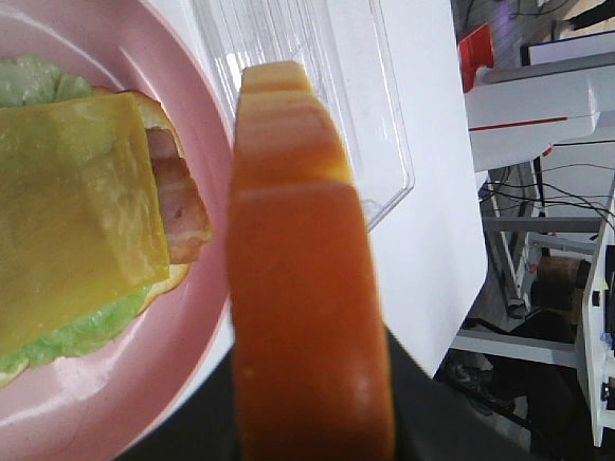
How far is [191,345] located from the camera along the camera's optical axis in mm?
262

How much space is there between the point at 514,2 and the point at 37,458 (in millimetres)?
3868

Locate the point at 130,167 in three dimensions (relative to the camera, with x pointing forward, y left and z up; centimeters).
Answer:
(22.1, 7.5, 2.7)

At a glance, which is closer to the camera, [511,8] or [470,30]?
[470,30]

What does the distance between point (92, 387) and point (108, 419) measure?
16 mm

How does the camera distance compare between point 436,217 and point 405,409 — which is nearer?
point 405,409

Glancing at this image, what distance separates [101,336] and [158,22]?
0.462 feet

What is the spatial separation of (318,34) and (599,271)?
1.673 m

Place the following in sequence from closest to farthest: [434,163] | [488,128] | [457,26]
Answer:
[434,163], [488,128], [457,26]

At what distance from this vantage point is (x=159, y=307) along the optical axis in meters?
0.261

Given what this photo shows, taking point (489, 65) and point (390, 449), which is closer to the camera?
point (390, 449)

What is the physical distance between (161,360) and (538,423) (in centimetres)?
228.4

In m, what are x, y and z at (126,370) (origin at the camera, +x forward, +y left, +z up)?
(0.247, 0.084, -0.065)

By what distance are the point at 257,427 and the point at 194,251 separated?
194mm

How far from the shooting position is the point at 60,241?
19.8 centimetres

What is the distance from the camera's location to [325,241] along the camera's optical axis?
0.067m

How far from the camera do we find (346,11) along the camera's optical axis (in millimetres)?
409

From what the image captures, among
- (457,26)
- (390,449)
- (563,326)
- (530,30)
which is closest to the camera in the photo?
(390,449)

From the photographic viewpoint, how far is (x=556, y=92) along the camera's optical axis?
1588 millimetres

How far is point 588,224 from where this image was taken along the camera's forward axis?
265.6cm

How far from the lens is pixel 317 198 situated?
7.0cm

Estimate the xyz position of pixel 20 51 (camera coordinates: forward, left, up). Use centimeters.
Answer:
(21.4, 11.7, 7.3)

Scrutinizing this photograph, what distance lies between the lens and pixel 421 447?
0.225ft
